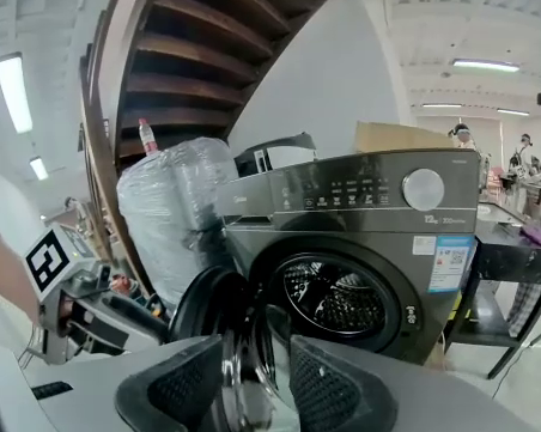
Depth reading at point [351, 137]?
1503 millimetres

the depth at point [216, 221]?
852 millimetres

Need to know the nearer one: point [220, 109] or point [402, 284].
Point [402, 284]

